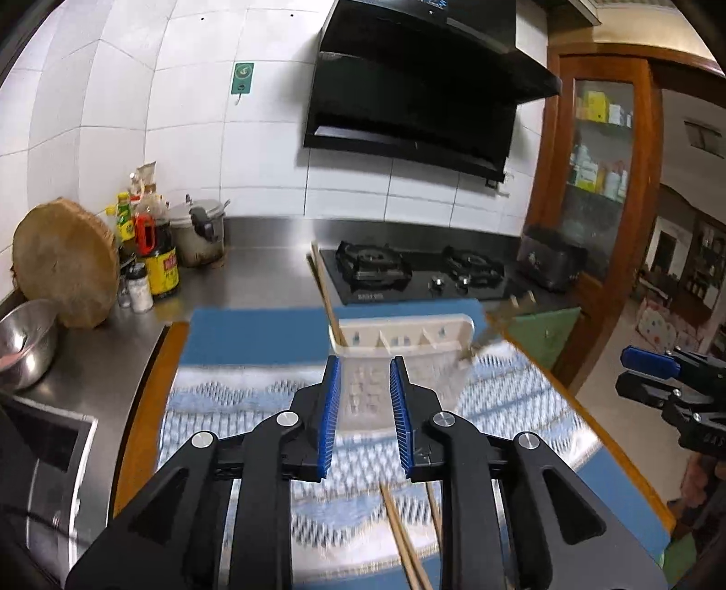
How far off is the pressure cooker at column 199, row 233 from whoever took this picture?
Close to 70.5 cm.
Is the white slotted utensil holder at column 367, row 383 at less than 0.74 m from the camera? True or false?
true
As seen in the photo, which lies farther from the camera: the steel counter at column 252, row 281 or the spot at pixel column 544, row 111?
The farther one is the spot at pixel column 544, row 111.
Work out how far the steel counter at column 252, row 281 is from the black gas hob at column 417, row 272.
It's about 55.0 cm.
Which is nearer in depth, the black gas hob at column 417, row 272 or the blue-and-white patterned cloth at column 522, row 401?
The blue-and-white patterned cloth is the nearer one.
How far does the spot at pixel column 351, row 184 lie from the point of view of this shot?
Looks like 103.1 cm.
